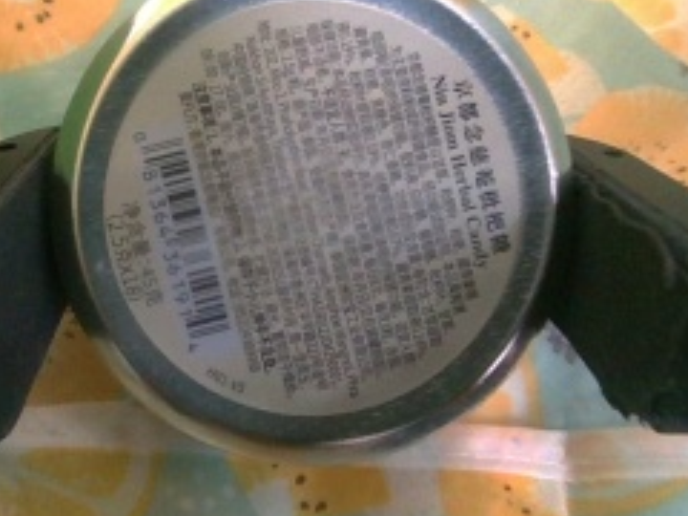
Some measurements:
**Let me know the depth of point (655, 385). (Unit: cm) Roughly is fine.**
7 cm.

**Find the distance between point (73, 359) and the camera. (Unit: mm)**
97 mm.

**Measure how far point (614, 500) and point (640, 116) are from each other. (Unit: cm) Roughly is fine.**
7 cm.

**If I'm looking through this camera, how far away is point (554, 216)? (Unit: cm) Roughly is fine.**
8 cm.

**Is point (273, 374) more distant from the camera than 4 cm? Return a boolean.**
True

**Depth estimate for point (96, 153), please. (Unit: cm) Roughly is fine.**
7 cm.

